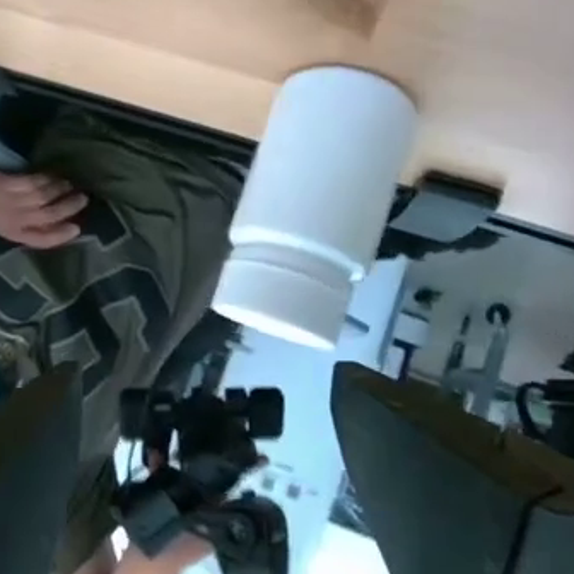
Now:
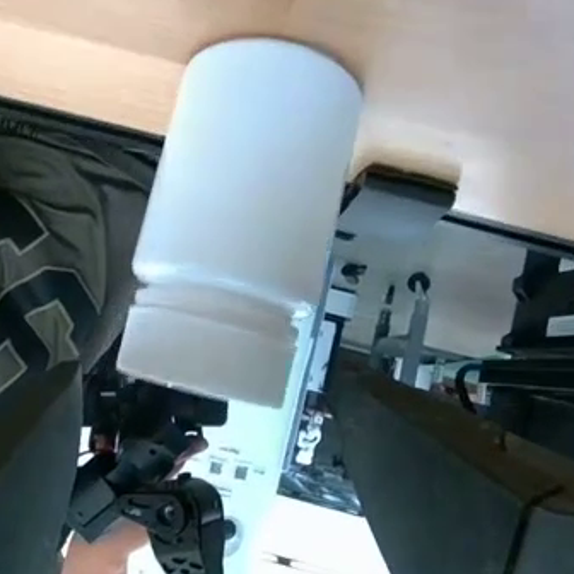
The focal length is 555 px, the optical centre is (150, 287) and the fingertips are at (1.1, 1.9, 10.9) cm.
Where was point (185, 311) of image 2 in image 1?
[270, 263]
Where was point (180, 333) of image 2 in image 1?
[265, 278]
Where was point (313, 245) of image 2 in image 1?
[369, 220]
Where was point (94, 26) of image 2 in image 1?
[210, 53]
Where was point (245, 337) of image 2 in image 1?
[312, 285]
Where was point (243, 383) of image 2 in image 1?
[309, 318]
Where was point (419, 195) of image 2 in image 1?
[467, 198]
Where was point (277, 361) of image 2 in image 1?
[335, 307]
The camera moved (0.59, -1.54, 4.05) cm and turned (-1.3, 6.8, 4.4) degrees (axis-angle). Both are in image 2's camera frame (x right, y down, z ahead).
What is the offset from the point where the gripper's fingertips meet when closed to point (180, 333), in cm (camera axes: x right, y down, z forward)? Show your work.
Same point in image 1: (265, 278)
Lens distortion: small
Without the rotation = (265, 278) rotated by (1.3, -6.8, -4.4) degrees = (196, 260)
Shift in y = 260 - 333 = -73 px
Pixels from centre = 260 - 287 = -27 px
Depth = (focal length * move down - pixels from centre * move ahead) / shift = (555 * (-1.54) - (-27) * 4.05) / (-73) = (-854.7 - (-109.35)) / (-73) = -745.35 / (-73) = 10.2 cm
Right of the camera = (x - centre x) * depth / focal length = (180 - 150) * 10.2 / 555 = 0.6 cm
Down from the camera = (y - centre y) * depth / focal length = (333 - 287) * 10.2 / 555 = 0.8 cm
Offset = (right, down, depth) - fingertips = (0.6, 0.8, 10.2) - (1.1, 1.9, 10.9) = (-0.5, -1.1, -0.7) cm
If I closed now, would that point be between the fingertips? maybe
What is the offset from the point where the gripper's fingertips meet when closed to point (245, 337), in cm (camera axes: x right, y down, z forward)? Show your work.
Same point in image 1: (312, 285)
Lens distortion: small
Without the rotation = (312, 285) rotated by (1.3, -6.8, -4.4) degrees = (242, 263)
Shift in y = 263 - 337 = -74 px
Pixels from centre = 263 - 287 = -24 px
Depth = (focal length * move down - pixels from centre * move ahead) / shift = (555 * (-1.54) - (-24) * 4.05) / (-74) = (-854.7 - (-97.2)) / (-74) = -757.5 / (-74) = 10.2 cm
Right of the camera = (x - centre x) * depth / focal length = (245 - 150) * 10.2 / 555 = 1.7 cm
Down from the camera = (y - centre y) * depth / focal length = (337 - 287) * 10.2 / 555 = 0.9 cm
Offset = (right, down, depth) - fingertips = (1.7, 0.9, 10.2) - (1.1, 1.9, 10.9) = (0.6, -1.0, -0.7) cm
If I closed now, would that point be between the fingertips? maybe
